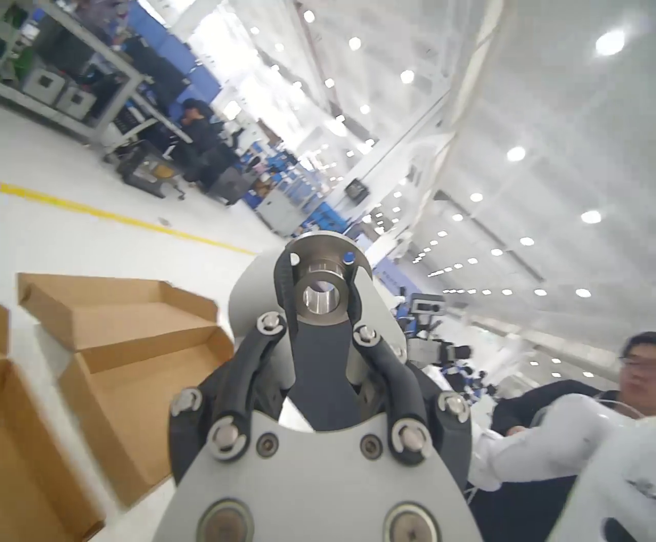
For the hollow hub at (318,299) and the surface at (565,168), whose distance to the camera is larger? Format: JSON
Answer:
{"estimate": "surface at (565,168)"}
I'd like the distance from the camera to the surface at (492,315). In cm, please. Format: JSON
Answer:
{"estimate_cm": 777}
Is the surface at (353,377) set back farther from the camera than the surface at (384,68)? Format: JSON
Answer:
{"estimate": false}
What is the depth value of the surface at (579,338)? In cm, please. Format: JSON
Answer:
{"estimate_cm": 576}
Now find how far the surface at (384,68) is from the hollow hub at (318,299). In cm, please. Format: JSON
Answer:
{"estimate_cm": 645}
